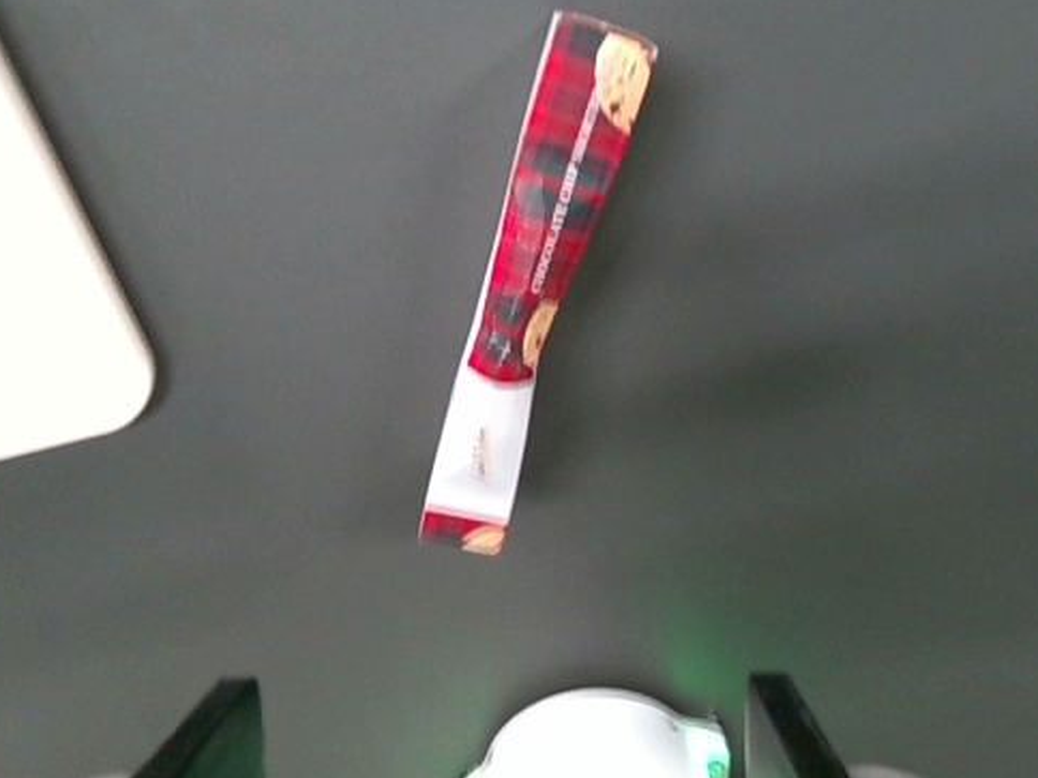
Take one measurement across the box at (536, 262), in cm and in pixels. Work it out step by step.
Actual size ≈ 24.9 cm
Edges: (454, 536), (608, 25)
Apparent size = sqrt((608 - 454)^2 + (536 - 25)^2) = 534 px
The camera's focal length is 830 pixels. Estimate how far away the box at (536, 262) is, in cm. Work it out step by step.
Depth = focal length * actual size / apparent size = 830 * 24.9 / 534 = 38.7 cm
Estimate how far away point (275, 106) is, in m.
0.404
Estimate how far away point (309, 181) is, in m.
0.420
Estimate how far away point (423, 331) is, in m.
0.457
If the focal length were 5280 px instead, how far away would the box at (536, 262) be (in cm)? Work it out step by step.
Depth = focal length * actual size / apparent size = 5280 * 24.9 / 534 = 246.2 cm
